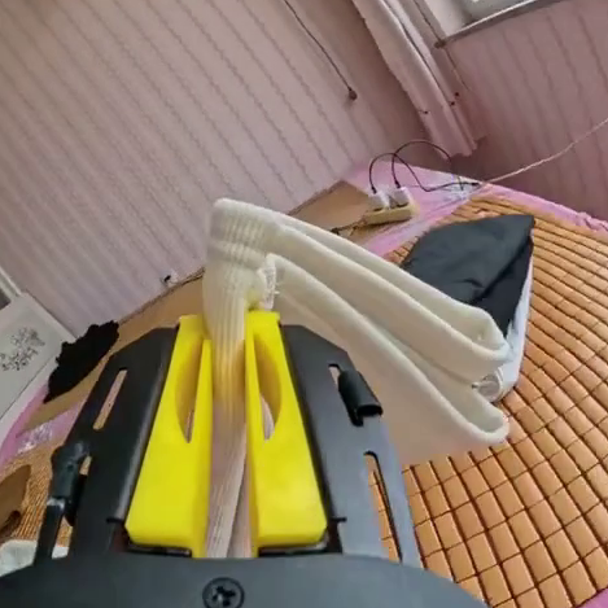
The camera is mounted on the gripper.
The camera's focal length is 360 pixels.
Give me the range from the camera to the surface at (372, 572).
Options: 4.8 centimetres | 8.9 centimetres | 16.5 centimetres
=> 4.8 centimetres
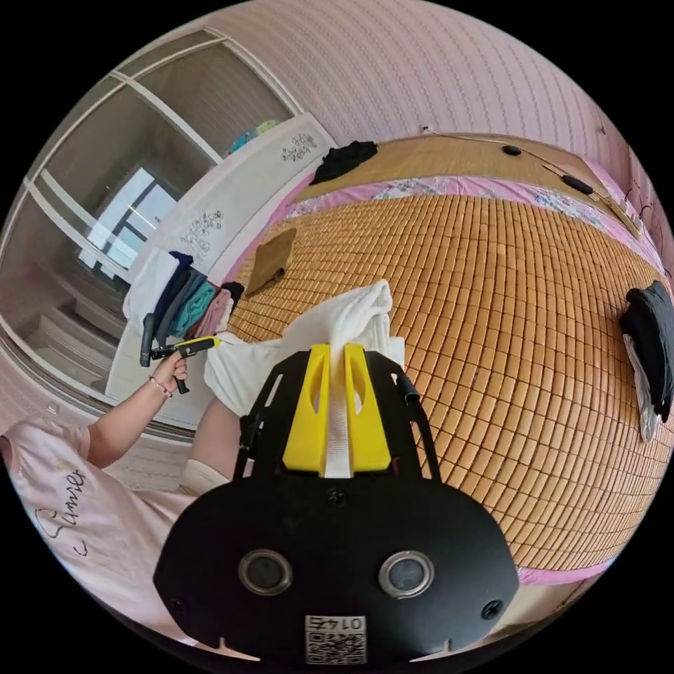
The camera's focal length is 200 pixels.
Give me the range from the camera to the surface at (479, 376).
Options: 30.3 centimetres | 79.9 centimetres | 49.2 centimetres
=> 30.3 centimetres
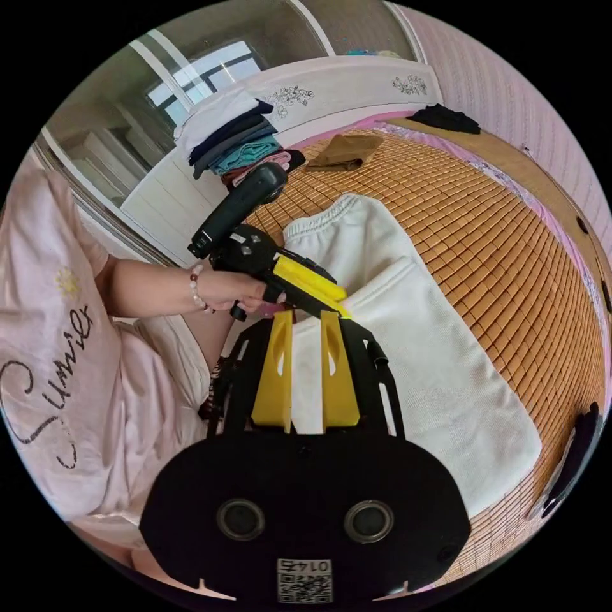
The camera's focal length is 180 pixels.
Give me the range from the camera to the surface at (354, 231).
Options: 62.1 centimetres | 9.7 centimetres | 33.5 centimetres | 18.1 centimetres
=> 33.5 centimetres
